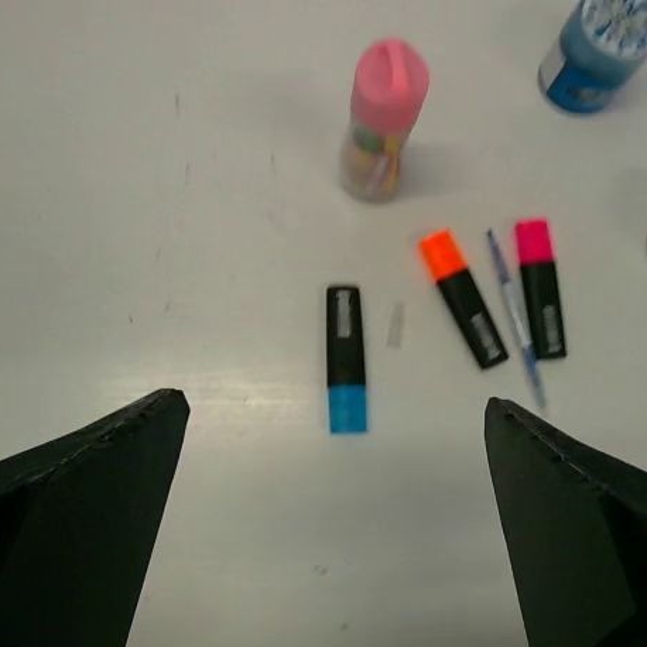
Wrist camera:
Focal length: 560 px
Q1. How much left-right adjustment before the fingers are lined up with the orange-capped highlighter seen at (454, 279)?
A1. The lateral move that lines the hand up with the orange-capped highlighter seen at (454, 279) is 0.077 meters to the right.

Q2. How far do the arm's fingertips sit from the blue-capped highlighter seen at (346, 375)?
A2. The separation between the fingertips and the blue-capped highlighter seen at (346, 375) measures 0.239 meters.

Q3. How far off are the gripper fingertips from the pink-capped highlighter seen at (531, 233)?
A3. The pink-capped highlighter seen at (531, 233) is located 0.320 meters from the end effector's fingertips.

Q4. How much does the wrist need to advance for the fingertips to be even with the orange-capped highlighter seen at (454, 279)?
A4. Counting only the direction the gripper points, the orange-capped highlighter seen at (454, 279) is ahead of the jaw tips by 0.213 meters.

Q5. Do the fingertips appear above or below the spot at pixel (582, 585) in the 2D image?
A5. The fingertips appear above the spot at pixel (582, 585) in the 2D image.

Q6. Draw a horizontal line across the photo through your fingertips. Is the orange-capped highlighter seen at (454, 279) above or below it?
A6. In the photo, the orange-capped highlighter seen at (454, 279) is above the fingertips.

